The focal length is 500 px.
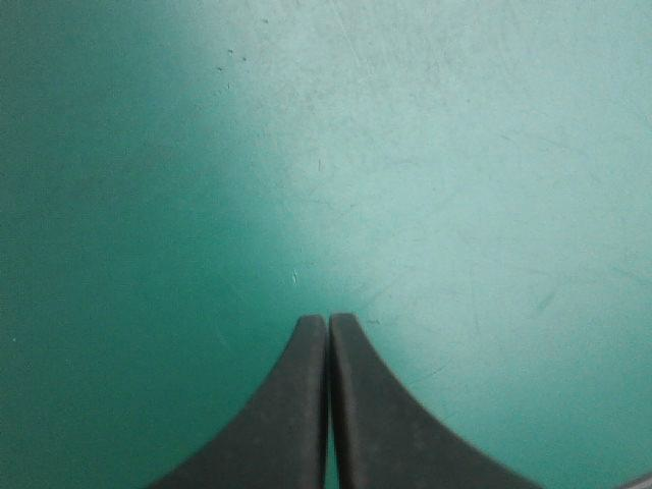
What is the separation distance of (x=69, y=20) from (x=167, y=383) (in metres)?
0.233

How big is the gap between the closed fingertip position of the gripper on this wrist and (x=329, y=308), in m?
0.171

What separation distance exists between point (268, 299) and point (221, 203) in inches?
2.51

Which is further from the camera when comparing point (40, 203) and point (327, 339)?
point (40, 203)

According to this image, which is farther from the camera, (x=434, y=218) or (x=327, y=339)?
(x=434, y=218)

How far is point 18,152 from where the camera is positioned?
0.311 metres

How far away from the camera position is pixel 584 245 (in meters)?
0.292

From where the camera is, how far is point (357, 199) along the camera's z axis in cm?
29.9

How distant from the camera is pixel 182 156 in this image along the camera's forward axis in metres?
0.307

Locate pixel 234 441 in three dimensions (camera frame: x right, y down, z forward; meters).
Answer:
(-0.012, 0.030, 0.069)

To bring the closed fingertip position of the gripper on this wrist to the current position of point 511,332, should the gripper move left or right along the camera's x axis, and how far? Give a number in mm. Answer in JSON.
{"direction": "right", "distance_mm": 105}

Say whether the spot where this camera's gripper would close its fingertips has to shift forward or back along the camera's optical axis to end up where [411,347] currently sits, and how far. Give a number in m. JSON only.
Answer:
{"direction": "forward", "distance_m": 0.165}

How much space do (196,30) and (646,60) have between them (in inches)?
10.85

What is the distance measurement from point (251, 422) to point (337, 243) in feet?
0.730

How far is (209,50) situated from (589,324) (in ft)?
0.907

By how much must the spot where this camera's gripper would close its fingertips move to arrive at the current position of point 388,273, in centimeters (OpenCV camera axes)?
(3.7, 0.0, 17.2)

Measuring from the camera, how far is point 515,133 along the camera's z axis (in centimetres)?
30.2

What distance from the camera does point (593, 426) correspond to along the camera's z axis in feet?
0.909

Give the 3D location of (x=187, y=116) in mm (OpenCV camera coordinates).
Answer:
(-82, -63, 311)

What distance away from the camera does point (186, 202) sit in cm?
30.2

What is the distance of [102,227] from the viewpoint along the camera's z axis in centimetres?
30.2

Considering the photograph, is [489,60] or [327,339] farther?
[489,60]

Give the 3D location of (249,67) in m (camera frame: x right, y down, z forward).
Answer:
(-0.045, -0.094, 0.314)

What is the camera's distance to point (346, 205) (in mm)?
299

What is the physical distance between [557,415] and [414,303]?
0.097 metres
